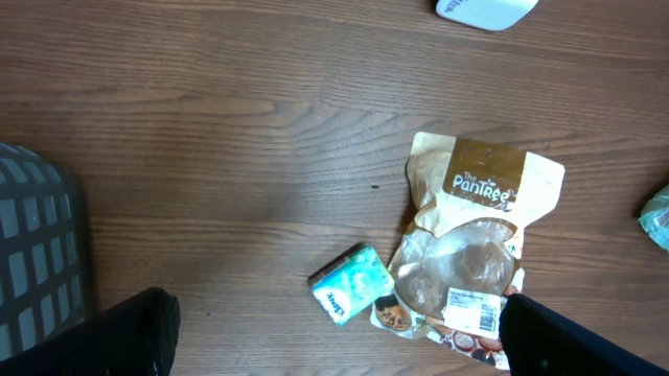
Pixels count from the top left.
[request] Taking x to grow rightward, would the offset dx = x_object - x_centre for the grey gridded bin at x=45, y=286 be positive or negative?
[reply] negative
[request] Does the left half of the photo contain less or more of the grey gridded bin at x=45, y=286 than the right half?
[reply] more
